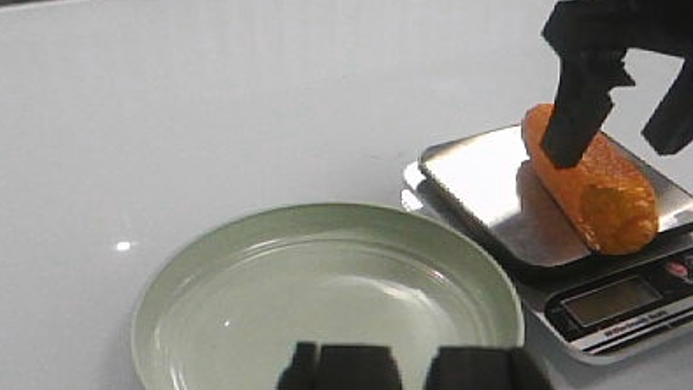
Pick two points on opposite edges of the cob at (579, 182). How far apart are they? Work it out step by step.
Physical size: about 4.6 cm
Edges: (556, 200), (621, 152)
Size in pixels = sqrt((621 - 556)^2 + (200 - 152)^2) = 81 px
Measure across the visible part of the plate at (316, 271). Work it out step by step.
Physical size: about 19.6 cm
Edges: (131, 335), (520, 312)
Size in pixels = sqrt((520 - 131)^2 + (335 - 312)^2) = 390 px
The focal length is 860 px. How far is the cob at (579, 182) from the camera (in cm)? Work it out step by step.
Distance = focal length * physical size / size in pixels = 860 * 4.6 / 81 = 48.8 cm
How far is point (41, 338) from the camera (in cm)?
46.1
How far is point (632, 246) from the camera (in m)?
0.462
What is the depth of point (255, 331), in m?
0.458
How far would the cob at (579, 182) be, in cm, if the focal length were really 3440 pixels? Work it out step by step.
Distance = focal length * physical size / size in pixels = 3440 * 4.6 / 81 = 195.4 cm
